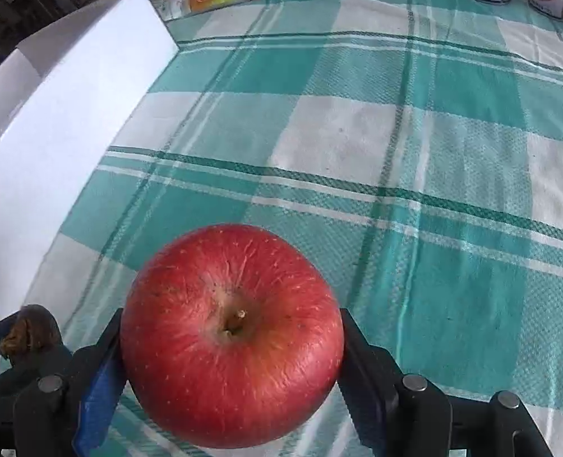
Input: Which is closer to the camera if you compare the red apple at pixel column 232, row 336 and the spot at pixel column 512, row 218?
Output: red apple at pixel column 232, row 336
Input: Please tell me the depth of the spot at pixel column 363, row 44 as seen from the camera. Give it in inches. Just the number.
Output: 10.8
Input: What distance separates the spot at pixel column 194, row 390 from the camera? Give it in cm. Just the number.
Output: 7.2
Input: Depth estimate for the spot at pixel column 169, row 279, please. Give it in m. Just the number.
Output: 0.082
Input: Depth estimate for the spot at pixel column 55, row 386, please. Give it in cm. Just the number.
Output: 6.3
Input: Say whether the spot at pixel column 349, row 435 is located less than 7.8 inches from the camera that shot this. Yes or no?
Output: Yes
